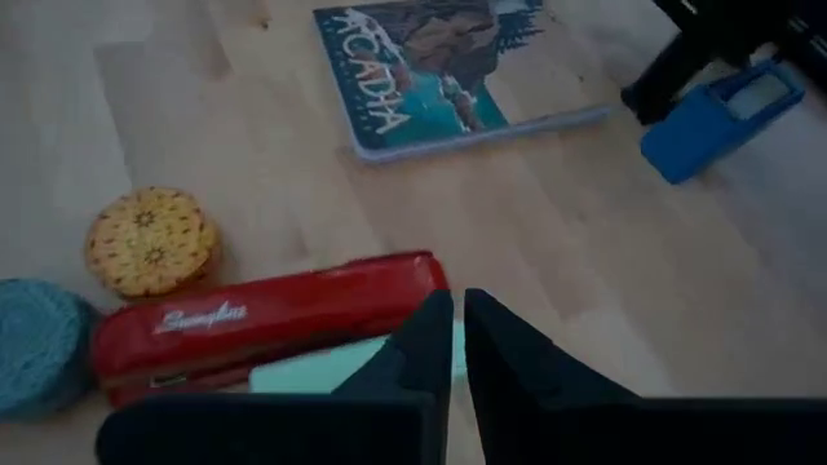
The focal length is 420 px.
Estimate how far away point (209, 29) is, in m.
0.327
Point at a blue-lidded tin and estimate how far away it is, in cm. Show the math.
Location: (47, 317)
Endpoints: (48, 283), (48, 412)
Apparent span = 412 - 283 = 129 px
Physical span: about 5.9 cm
Distance from the camera = focal length * physical span / apparent span = 420 * 5.9 / 129 = 19.2 cm
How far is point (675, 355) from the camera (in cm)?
28.3
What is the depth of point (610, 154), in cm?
34.5
